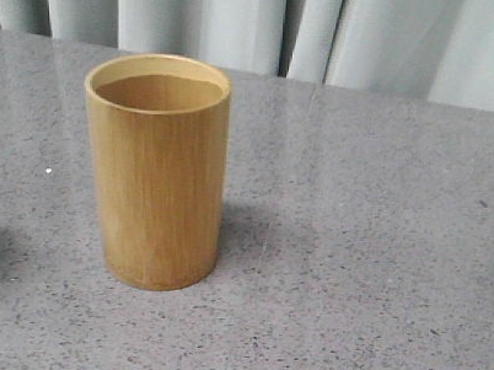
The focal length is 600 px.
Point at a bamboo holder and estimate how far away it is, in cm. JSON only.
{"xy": [160, 169], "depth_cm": 33.5}
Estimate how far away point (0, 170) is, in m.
0.495
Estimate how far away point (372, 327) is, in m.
0.389
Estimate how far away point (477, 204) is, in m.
0.511
